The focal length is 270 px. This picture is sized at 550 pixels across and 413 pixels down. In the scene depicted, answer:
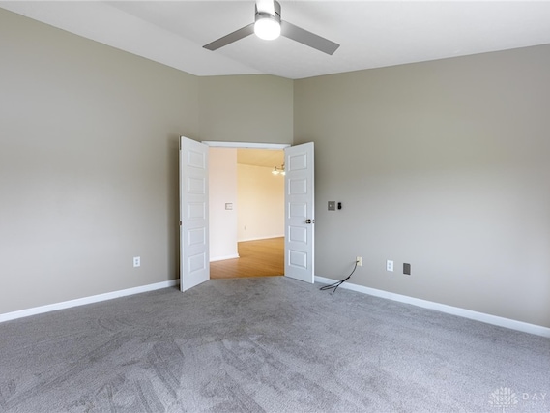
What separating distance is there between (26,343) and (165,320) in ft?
3.56

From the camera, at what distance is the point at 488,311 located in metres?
2.69

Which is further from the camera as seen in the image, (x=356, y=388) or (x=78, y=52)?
(x=78, y=52)

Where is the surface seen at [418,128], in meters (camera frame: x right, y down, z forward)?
(1.67, -0.91, 3.10)

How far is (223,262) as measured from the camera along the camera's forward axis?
5581mm

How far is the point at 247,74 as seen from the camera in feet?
13.7

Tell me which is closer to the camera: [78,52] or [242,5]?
[242,5]

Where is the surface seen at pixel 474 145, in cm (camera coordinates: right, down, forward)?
(207, -63, 275)

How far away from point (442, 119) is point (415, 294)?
6.62 ft

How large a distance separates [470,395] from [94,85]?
4573 millimetres

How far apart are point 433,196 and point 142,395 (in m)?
3.18

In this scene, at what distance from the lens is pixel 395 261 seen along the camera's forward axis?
330cm

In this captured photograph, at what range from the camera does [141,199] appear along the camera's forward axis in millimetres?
3689

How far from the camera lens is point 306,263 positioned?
13.3 feet

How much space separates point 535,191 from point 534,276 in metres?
0.80

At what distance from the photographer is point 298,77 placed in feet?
13.6

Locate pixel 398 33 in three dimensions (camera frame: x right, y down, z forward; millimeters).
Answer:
(1212, -1688, 2614)

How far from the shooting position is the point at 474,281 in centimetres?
277

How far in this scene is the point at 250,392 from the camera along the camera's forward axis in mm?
1763

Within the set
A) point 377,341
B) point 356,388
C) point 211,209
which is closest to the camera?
point 356,388

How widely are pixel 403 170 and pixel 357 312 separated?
5.71ft

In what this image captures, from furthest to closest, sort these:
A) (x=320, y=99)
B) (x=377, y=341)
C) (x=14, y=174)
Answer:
(x=320, y=99), (x=14, y=174), (x=377, y=341)

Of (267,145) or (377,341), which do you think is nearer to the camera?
(377,341)
